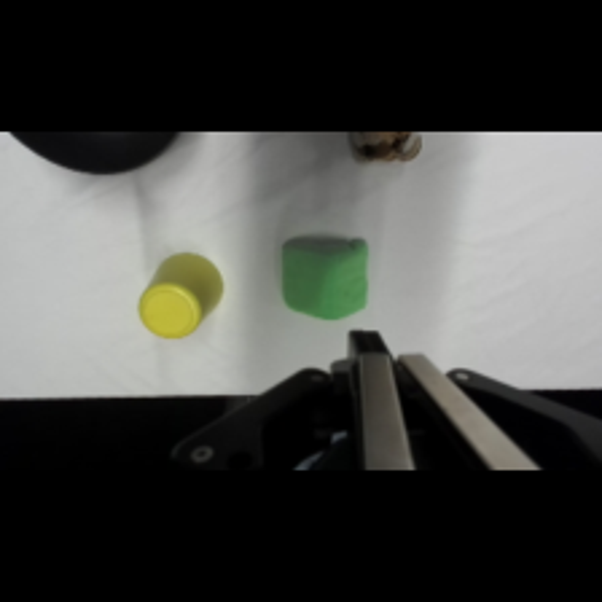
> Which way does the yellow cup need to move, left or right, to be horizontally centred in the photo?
Right
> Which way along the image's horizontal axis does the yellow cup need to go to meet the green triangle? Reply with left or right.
Right
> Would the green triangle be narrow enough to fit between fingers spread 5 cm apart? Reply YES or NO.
NO
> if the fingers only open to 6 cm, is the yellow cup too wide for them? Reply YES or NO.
YES
